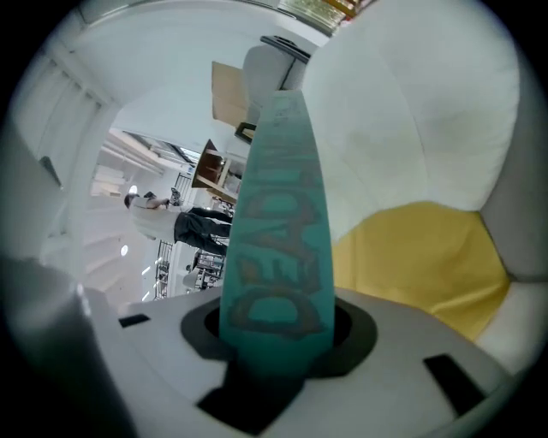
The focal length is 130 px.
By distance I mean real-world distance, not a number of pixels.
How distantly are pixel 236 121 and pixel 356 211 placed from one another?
1252 millimetres

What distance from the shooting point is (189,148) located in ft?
6.571

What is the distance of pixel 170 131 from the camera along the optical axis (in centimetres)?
143.0

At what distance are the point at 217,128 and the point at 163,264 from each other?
743.2cm

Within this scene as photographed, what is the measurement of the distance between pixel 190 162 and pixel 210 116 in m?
4.012

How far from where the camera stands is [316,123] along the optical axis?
9.89 inches

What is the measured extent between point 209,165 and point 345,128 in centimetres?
178.4

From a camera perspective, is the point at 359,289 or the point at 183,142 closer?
the point at 359,289

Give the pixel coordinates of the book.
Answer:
(274, 231)

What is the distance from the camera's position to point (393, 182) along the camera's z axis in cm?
21.3

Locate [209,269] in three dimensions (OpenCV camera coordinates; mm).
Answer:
(-1725, 1251, 2862)

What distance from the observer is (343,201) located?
1.000 ft

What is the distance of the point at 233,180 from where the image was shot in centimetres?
186.7

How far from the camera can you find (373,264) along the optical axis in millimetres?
227

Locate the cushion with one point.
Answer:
[419,257]

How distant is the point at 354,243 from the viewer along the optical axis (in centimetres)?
28.8

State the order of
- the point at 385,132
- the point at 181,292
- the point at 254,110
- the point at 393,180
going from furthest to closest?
the point at 181,292 → the point at 254,110 → the point at 393,180 → the point at 385,132

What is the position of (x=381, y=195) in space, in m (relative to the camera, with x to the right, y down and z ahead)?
(0.233, -0.053, 0.247)

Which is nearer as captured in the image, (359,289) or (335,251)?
(359,289)
